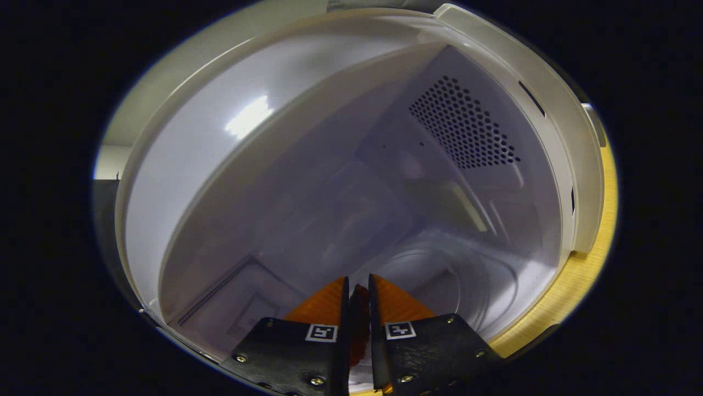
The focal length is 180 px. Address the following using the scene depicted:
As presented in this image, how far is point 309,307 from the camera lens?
9.2 cm

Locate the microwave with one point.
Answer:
(555,110)

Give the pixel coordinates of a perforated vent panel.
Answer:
(461,124)

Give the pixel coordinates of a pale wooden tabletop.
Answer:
[580, 280]

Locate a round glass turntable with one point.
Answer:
[455, 275]
